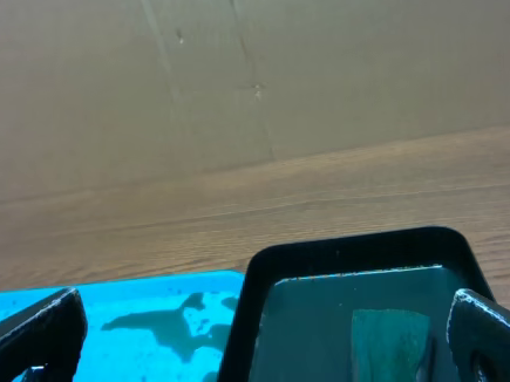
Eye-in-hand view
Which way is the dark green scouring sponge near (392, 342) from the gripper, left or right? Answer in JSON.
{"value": "right"}

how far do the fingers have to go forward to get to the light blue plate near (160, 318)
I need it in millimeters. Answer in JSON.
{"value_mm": 206}

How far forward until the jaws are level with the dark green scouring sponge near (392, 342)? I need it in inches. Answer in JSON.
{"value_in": 4.3}

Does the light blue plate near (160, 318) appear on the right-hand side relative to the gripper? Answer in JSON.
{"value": false}

